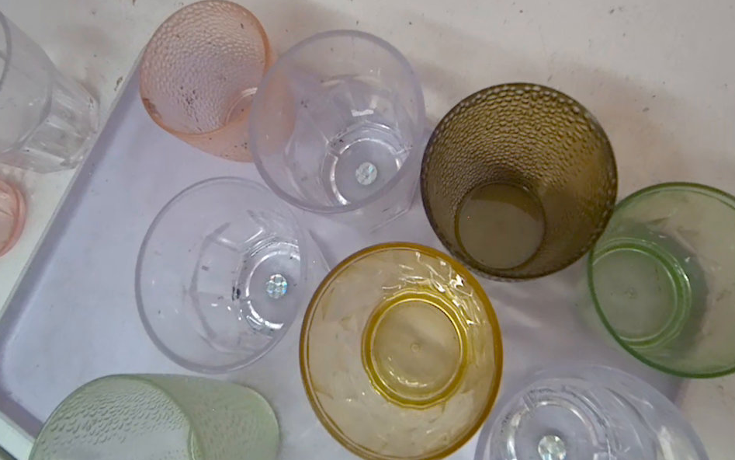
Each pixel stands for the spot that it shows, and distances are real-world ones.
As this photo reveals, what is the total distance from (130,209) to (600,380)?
299 millimetres

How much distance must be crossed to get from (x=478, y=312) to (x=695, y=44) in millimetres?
214

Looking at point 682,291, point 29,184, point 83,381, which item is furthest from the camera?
point 29,184

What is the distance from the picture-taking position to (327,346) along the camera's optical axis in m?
0.248

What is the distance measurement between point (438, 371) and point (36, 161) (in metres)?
0.295

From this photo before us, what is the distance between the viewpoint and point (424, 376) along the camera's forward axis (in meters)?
0.296

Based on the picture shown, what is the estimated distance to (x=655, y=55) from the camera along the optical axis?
1.023ft

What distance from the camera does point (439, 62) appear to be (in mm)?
335

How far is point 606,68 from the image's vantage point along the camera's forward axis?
315 millimetres

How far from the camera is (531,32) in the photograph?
328 millimetres

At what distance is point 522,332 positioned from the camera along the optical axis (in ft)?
0.970

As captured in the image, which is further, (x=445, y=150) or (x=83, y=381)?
(x=83, y=381)

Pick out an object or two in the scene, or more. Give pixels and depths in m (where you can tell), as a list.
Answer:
- pink dimpled tumbler (202, 72)
- short green tumbler (690, 278): 0.273 m
- amber-yellow bowl-shaped tumbler (399, 353): 0.301 m
- tall pale green dimpled tumbler (125, 435): 0.202 m

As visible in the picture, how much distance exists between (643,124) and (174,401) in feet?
0.930

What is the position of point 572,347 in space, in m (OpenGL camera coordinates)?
(0.111, -0.060, -0.290)

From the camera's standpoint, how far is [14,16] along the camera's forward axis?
40.3 centimetres

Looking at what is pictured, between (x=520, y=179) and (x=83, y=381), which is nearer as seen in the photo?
(x=520, y=179)

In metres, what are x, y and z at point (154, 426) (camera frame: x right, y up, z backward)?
(-0.082, -0.070, -0.201)
